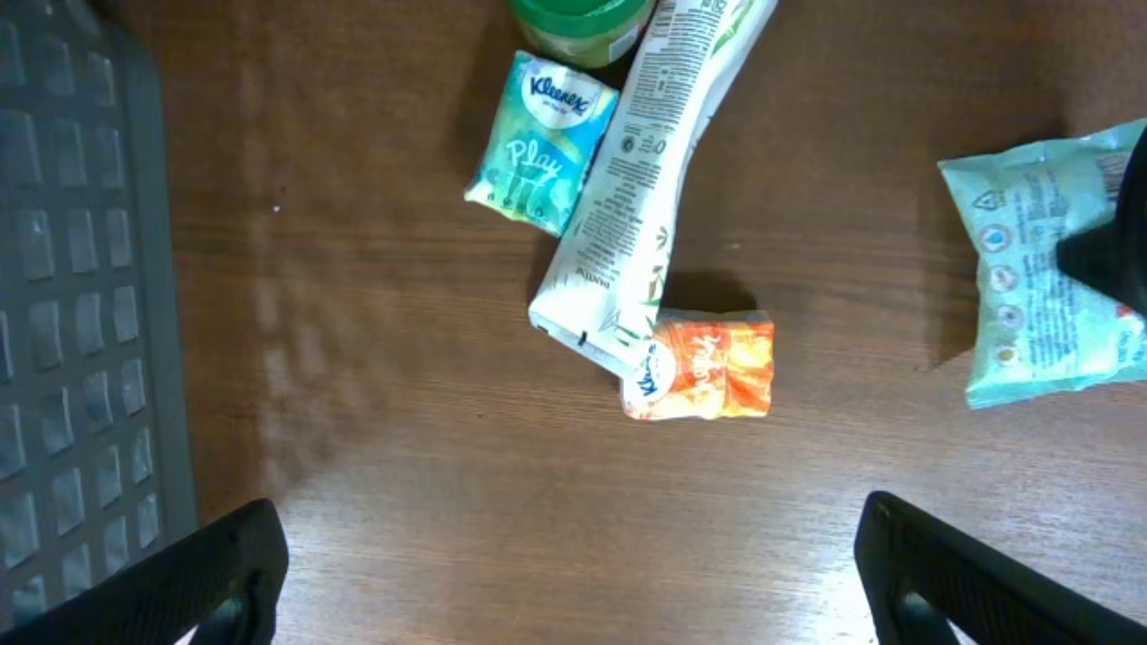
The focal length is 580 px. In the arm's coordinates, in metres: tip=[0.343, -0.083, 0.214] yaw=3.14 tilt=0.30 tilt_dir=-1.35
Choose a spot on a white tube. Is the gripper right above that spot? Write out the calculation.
White tube: pixel (595, 305)
Where the gripper would land: (600, 331)
Offset right in the picture ≈ -0.003 m
Offset up in the picture ≈ 0.013 m
Picture right, in the arm's axes = (cos(yaw), sin(yaw)) = (cos(3.14), sin(3.14)) = (-1.000, 0.002)
Picture up, in the arm's axes = (-sin(yaw), cos(yaw)) = (-0.002, -1.000)
Move = offset right × picture right + offset up × picture up = -0.003 × (-1.000, 0.002) + 0.013 × (-0.002, -1.000) = (0.003, -0.013) m
Goal = tip + move = (0.343, -0.083) + (0.003, -0.013) = (0.346, -0.096) m
Distance to move = √(0.003² + (-0.013)²) = 0.013 m
Lined up (within 0.02 m)? 0.013 < 0.02, so yes
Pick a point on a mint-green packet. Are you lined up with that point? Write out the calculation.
Mint-green packet: pixel (1061, 341)
Where the gripper would land: (600, 331)
Offset right in the picture ≈ 0.205 m
Offset up in the picture ≈ 0.002 m
Picture right, in the arm's axes = (cos(yaw), sin(yaw)) = (cos(3.14), sin(3.14)) = (-1.000, 0.002)
Picture up, in the arm's axes = (-sin(yaw), cos(yaw)) = (-0.002, -1.000)
Move = offset right × picture right + offset up × picture up = 0.205 × (-1.000, 0.002) + 0.002 × (-0.002, -1.000) = (-0.205, -0.002) m
Goal = tip + move = (0.343, -0.083) + (-0.205, -0.002) = (0.138, -0.085) m
Distance to move = √((-0.205)² + (-0.002)²) = 0.205 m
Lined up (within 0.02 m)? 0.205 ≥ 0.02, so no
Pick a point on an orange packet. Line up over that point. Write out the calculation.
Orange packet: pixel (703, 377)
Where the gripper would land: (600, 331)
Offset right in the picture ≈ 0.052 m
Offset up in the picture ≈ -0.024 m
Picture right, in the arm's axes = (cos(yaw), sin(yaw)) = (cos(3.14), sin(3.14)) = (-1.000, 0.002)
Picture up, in the arm's axes = (-sin(yaw), cos(yaw)) = (-0.002, -1.000)
Move = offset right × picture right + offset up × picture up = 0.052 × (-1.000, 0.002) + (-0.024) × (-0.002, -1.000) = (-0.052, 0.024) m
Goal = tip + move = (0.343, -0.083) + (-0.052, 0.024) = (0.291, -0.059) m
Distance to move = √((-0.052)² + 0.024²) = 0.057 m
Lined up to begin with (within 0.02 m)? 0.057 ≥ 0.02, so no
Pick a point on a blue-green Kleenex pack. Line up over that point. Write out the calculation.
Blue-green Kleenex pack: pixel (556, 110)
Where the gripper would land: (600, 331)
Offset right in the picture ≈ -0.022 m
Offset up in the picture ≈ 0.103 m
Picture right, in the arm's axes = (cos(yaw), sin(yaw)) = (cos(3.14), sin(3.14)) = (-1.000, 0.002)
Picture up, in the arm's axes = (-sin(yaw), cos(yaw)) = (-0.002, -1.000)
Move = offset right × picture right + offset up × picture up = -0.022 × (-1.000, 0.002) + 0.103 × (-0.002, -1.000) = (0.022, -0.103) m
Goal = tip + move = (0.343, -0.083) + (0.022, -0.103) = (0.365, -0.186) m
Distance to move = √(0.022² + (-0.103)²) = 0.105 m
Lined up to begin with (within 0.02 m)? 0.105 ≥ 0.02, so no
